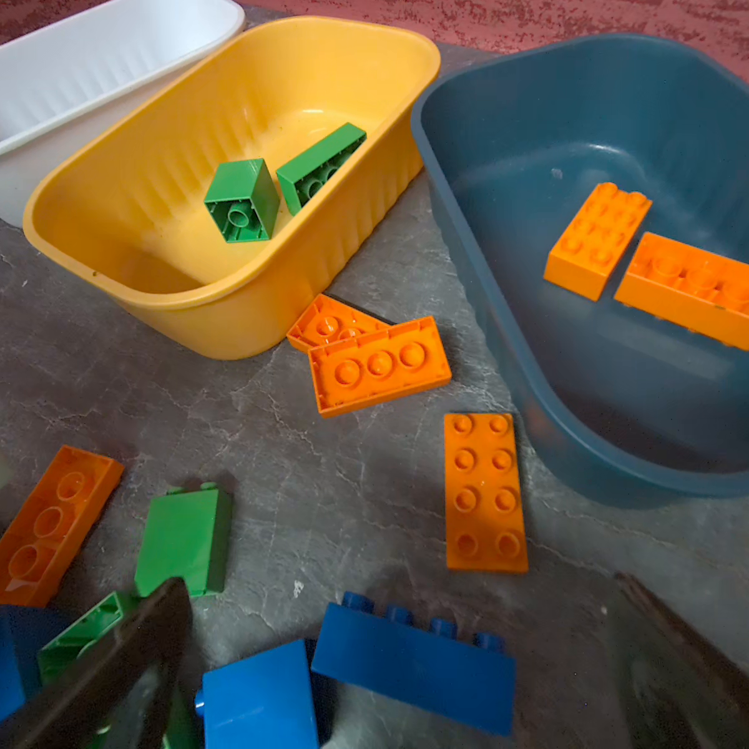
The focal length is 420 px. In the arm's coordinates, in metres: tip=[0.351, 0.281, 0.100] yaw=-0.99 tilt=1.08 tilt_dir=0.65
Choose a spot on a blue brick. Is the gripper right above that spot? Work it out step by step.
Blue brick: at (414, 668)
Going straight down, the gripper lands at: (407, 627)
Error right in the image ≈ 0.002 m
Error up in the image ≈ -0.011 m
Image right, in the arm's axes = (cos(yaw), sin(yaw)) = (cos(-0.99), sin(-0.99)) = (0.549, -0.836)
Image up, in the arm's axes = (-sin(yaw), cos(yaw)) = (0.836, 0.549)
Move = error right × image right + error up × image up = 0.002 × (0.549, -0.836) + (-0.011) × (0.836, 0.549) = (-0.008, -0.008) m
Goal = tip + move = (0.351, 0.281) + (-0.008, -0.008) = (0.343, 0.273) m
Distance to move = √((-0.008)² + (-0.008)²) = 0.011 m
Lined up (within 0.02 m)? 0.011 < 0.02, so yes
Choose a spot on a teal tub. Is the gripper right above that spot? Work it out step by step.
Teal tub: at (641, 401)
Going straight down, the gripper lands at: (407, 627)
Error right in the image ≈ 0.112 m
Error up in the image ≈ 0.087 m
Image right, in the arm's axes = (cos(yaw), sin(yaw)) = (cos(-0.99), sin(-0.99)) = (0.549, -0.836)
Image up, in the arm's axes = (-sin(yaw), cos(yaw)) = (0.836, 0.549)
Move = error right × image right + error up × image up = 0.112 × (0.549, -0.836) + 0.087 × (0.836, 0.549) = (0.134, -0.046) m
Goal = tip + move = (0.351, 0.281) + (0.134, -0.046) = (0.485, 0.235) m
Distance to move = √(0.134² + (-0.046)²) = 0.142 m
Lined up (within 0.02 m)? 0.142 ≥ 0.02, so no
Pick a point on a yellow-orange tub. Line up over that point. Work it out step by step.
Yellow-orange tub: at (108, 214)
Going straight down, the gripper lands at: (407, 627)
Error right in the image ≈ -0.184 m
Error up in the image ≈ 0.217 m
Image right, in the arm's axes = (cos(yaw), sin(yaw)) = (cos(-0.99), sin(-0.99)) = (0.549, -0.836)
Image up, in the arm's axes = (-sin(yaw), cos(yaw)) = (0.836, 0.549)
Move = error right × image right + error up × image up = -0.184 × (0.549, -0.836) + 0.217 × (0.836, 0.549) = (0.080, 0.273) m
Goal = tip + move = (0.351, 0.281) + (0.080, 0.273) = (0.431, 0.554) m
Distance to move = √(0.080² + 0.273²) = 0.284 m
Lined up already (within 0.02 m)? 0.284 ≥ 0.02, so no
